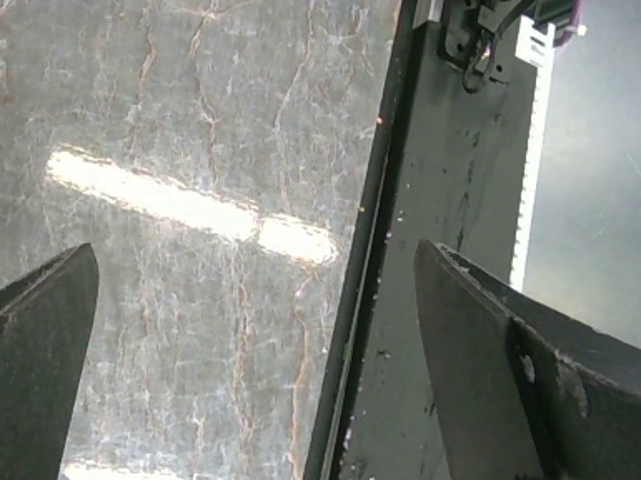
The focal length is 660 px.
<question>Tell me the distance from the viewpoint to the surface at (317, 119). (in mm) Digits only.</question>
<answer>438</answer>
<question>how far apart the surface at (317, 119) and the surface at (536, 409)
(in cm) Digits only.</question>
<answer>36.3</answer>
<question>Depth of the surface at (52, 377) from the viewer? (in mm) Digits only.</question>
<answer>118</answer>
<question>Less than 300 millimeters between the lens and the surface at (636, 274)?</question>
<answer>no</answer>
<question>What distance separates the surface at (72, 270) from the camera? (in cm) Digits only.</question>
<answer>12.9</answer>
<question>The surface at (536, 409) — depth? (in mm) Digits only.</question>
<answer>91</answer>
